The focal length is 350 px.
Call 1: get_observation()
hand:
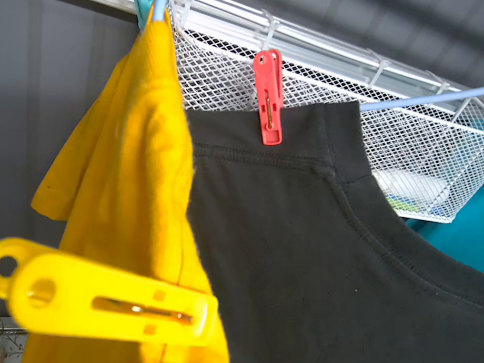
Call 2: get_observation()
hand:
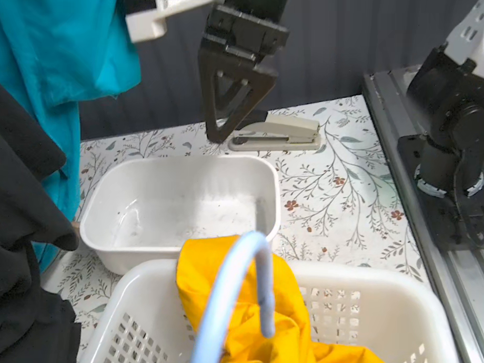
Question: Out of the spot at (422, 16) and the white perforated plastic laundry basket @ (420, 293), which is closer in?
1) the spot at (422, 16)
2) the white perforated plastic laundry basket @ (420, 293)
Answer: 2

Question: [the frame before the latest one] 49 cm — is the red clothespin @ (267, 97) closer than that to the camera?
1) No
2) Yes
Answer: 2

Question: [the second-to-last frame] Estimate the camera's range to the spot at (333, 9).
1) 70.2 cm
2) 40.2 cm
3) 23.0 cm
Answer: 2

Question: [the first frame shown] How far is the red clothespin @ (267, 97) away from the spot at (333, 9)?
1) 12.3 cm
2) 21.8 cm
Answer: 2

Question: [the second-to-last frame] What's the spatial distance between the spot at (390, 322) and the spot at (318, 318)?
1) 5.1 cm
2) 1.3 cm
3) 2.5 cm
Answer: 1

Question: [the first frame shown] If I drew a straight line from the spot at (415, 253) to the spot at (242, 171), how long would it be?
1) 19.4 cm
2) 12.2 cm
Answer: 2

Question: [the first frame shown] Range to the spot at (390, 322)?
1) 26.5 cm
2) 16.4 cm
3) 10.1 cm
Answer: 1

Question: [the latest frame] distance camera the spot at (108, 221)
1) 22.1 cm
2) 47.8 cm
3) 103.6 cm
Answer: 2

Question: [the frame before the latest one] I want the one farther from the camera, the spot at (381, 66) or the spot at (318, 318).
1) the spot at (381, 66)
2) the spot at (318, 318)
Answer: 1

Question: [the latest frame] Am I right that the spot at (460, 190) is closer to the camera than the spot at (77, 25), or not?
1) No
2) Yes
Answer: 1

